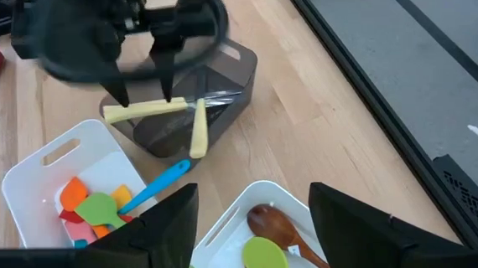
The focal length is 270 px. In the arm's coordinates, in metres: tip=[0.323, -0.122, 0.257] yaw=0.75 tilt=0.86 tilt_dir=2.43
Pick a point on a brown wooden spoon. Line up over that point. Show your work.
Brown wooden spoon: at (280, 229)
Going straight down, the gripper lands at: (260, 258)
Error right in the picture ≈ 0.025 m
Error up in the picture ≈ 0.031 m
Picture right, in the arm's axes = (cos(yaw), sin(yaw)) = (cos(0.75), sin(0.75)) = (0.732, 0.682)
Picture up, in the arm's axes = (-sin(yaw), cos(yaw)) = (-0.682, 0.732)
Move = error right × picture right + error up × picture up = 0.025 × (0.732, 0.682) + 0.031 × (-0.682, 0.732) = (-0.003, 0.040) m
New position = tip + move = (0.323, -0.122) + (-0.003, 0.040) = (0.320, -0.082) m
Distance to move = √((-0.003)² + 0.040²) = 0.040 m
Lined up before moving (within 0.02 m)? 0.040 ≥ 0.02, so no
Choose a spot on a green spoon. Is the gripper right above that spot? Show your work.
Green spoon: at (267, 262)
Going straight down, the gripper lands at: (260, 258)
Error right in the picture ≈ 0.008 m
Error up in the picture ≈ -0.005 m
Picture right, in the arm's axes = (cos(yaw), sin(yaw)) = (cos(0.75), sin(0.75)) = (0.732, 0.682)
Picture up, in the arm's axes = (-sin(yaw), cos(yaw)) = (-0.682, 0.732)
Move = error right × picture right + error up × picture up = 0.008 × (0.732, 0.682) + (-0.005) × (-0.682, 0.732) = (0.009, 0.002) m
New position = tip + move = (0.323, -0.122) + (0.009, 0.002) = (0.332, -0.120) m
Distance to move = √(0.009² + 0.002²) = 0.009 m
Lined up (within 0.02 m)? 0.009 < 0.02, so yes
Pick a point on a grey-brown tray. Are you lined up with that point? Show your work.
Grey-brown tray: at (238, 63)
Going straight down, the gripper lands at: (260, 258)
Error right in the picture ≈ -0.017 m
Error up in the picture ≈ 0.269 m
Picture right, in the arm's axes = (cos(yaw), sin(yaw)) = (cos(0.75), sin(0.75)) = (0.732, 0.682)
Picture up, in the arm's axes = (-sin(yaw), cos(yaw)) = (-0.682, 0.732)
Move = error right × picture right + error up × picture up = -0.017 × (0.732, 0.682) + 0.269 × (-0.682, 0.732) = (-0.196, 0.185) m
New position = tip + move = (0.323, -0.122) + (-0.196, 0.185) = (0.127, 0.063) m
Distance to move = √((-0.196)² + 0.185²) = 0.270 m
Lined up (within 0.02 m)? 0.270 ≥ 0.02, so no
